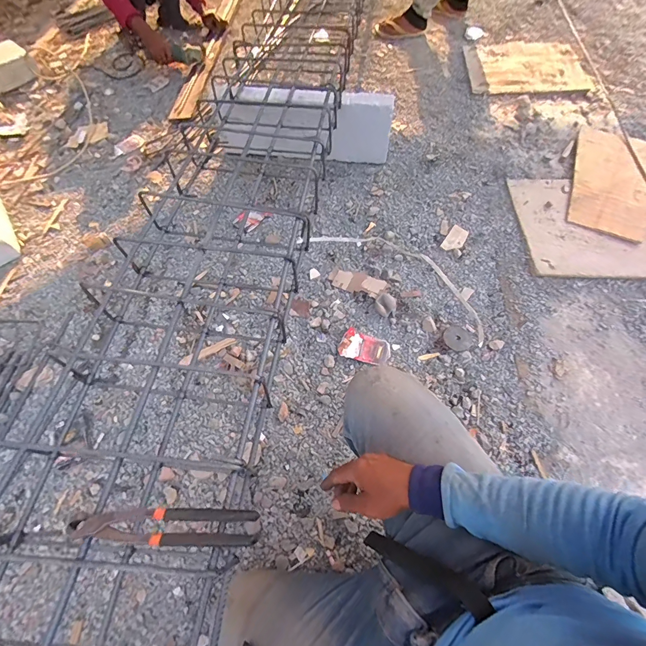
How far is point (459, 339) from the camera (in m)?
0.880
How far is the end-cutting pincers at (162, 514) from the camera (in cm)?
43.5
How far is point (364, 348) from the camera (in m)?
0.879
